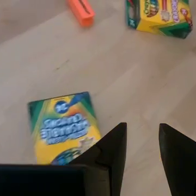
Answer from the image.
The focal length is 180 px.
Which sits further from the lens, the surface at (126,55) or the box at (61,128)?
surface at (126,55)

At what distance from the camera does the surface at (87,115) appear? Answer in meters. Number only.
0.219

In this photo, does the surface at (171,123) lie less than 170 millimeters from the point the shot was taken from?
No.

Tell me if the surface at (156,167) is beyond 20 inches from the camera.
No.

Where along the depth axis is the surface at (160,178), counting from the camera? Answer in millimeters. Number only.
227

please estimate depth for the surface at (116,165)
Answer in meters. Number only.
0.067

